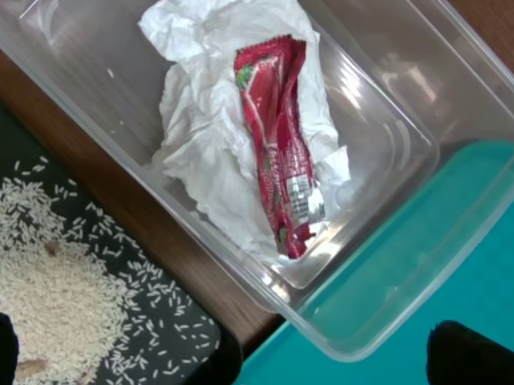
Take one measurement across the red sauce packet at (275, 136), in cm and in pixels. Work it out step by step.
True span ≈ 13.2 cm
Edge pixels: (269, 41), (283, 252)
Apparent span = √((283 - 269)² + (252 - 41)²) = 211 px
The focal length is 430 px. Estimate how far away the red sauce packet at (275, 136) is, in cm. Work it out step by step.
Distance = focal length · true span / apparent span = 430 · 13.2 / 211 = 26.9 cm
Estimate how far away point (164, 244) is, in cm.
32.3
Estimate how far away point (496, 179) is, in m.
0.26
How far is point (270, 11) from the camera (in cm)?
28.4
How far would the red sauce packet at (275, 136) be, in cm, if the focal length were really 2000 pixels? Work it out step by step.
Distance = focal length · true span / apparent span = 2000 · 13.2 / 211 = 125.1 cm
